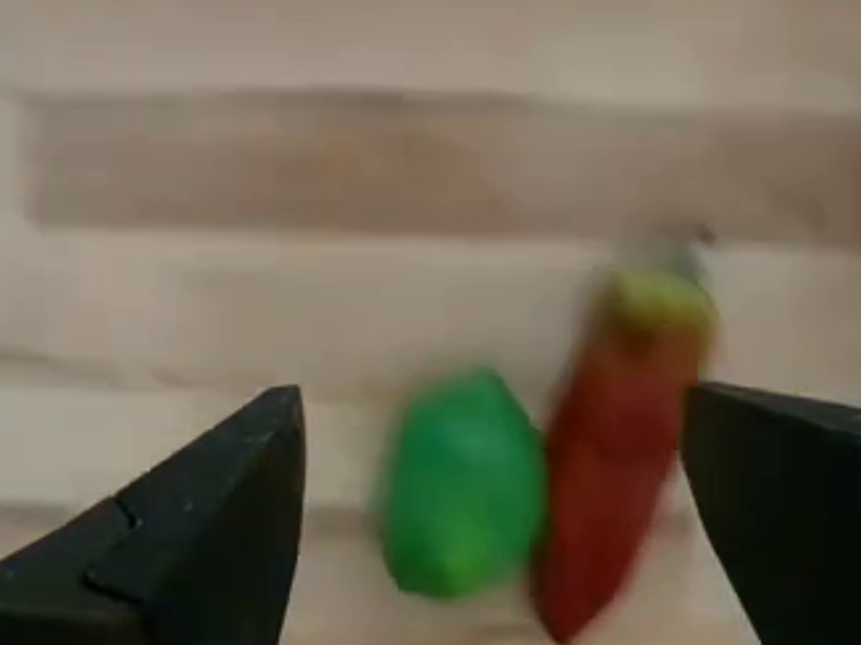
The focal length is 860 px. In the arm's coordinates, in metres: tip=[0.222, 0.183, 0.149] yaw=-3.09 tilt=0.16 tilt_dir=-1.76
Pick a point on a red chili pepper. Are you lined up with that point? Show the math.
Red chili pepper: pixel (617, 425)
Where the gripper would land: (437, 235)
Offset right in the picture ~ 0.050 m
Offset up in the picture ~ -0.053 m
Picture right, in the arm's axes = (cos(yaw), sin(yaw)) = (cos(-3.09), sin(-3.09)) = (-0.999, -0.052)
Picture up, in the arm's axes = (-sin(yaw), cos(yaw)) = (0.052, -0.999)
Move = offset right * picture right + offset up * picture up = 0.050 * (-0.999, -0.052) + (-0.053) * (0.052, -0.999) = (-0.053, 0.050) m
New position = tip + move = (0.222, 0.183) + (-0.053, 0.050) = (0.169, 0.233) m
Distance to move = sqrt((-0.053)**2 + 0.050**2) = 0.073 m
Lined up (within 0.02 m)? 0.073 >= 0.02, so no
